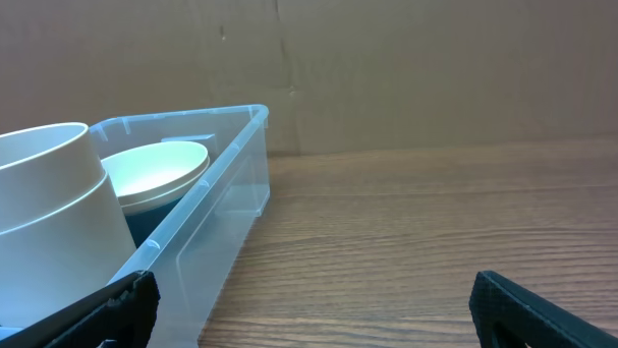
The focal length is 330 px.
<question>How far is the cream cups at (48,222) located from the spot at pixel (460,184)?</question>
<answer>47.1cm</answer>
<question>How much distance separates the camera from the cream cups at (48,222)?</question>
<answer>17.2cm</answer>
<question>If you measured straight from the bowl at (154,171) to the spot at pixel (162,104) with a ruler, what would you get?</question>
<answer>21.7cm</answer>
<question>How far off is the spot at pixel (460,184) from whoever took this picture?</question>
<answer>47.9cm</answer>
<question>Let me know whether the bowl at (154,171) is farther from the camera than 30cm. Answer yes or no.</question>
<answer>Yes</answer>
